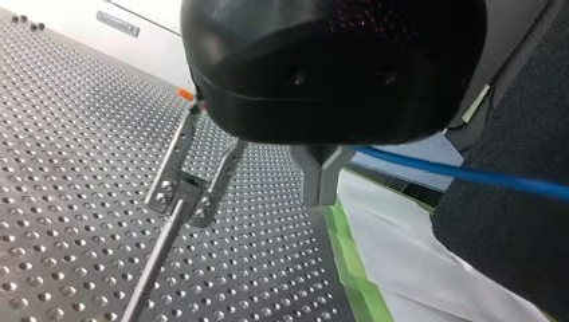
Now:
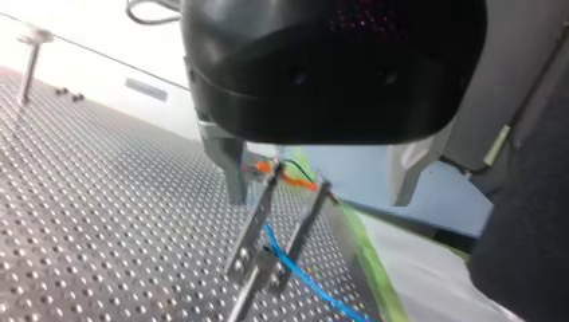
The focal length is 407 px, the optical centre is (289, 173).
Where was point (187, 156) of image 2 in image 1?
[153, 95]
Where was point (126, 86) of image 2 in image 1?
[96, 19]
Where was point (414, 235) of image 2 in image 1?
[383, 187]
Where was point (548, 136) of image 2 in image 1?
[523, 94]
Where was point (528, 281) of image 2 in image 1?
[487, 235]
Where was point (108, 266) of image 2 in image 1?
[50, 199]
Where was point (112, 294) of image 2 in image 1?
[51, 227]
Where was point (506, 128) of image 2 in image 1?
[487, 87]
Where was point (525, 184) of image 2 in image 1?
[495, 141]
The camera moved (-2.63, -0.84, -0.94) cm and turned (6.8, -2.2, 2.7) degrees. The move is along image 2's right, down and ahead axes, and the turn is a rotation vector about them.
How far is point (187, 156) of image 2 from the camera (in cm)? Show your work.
Same point in image 1: (153, 95)
Lens distortion: small
Corrected for the turn = (153, 95) rotated by (-6.8, 2.2, -2.7) degrees = (170, 151)
Shift in x = 170 − 187 = -17 px
Pixels from centre = 170 − 289 = -119 px
Depth = (focal length × move right − pixels from centre × move ahead) ÷ shift = (407 × (-2.63) − (-119) × (-0.94)) ÷ (-17) = (-1070.41 − 111.86) ÷ (-17) = -1182.27 ÷ (-17) = 69.5 cm
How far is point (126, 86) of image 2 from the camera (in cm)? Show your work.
Same point in image 1: (96, 19)
Lens distortion: small
Corrected for the turn = (96, 19) rotated by (-6.8, 2.2, -2.7) degrees = (116, 82)
Shift in x = 116 − 126 = -10 px
Pixels from centre = 116 − 289 = -173 px
Depth = (focal length × move right − pixels from centre × move ahead) ÷ shift = (407 × (-2.63) − (-173) × (-0.94)) ÷ (-10) = (-1070.41 − 162.62) ÷ (-10) = -1233.03 ÷ (-10) = 123.3 cm
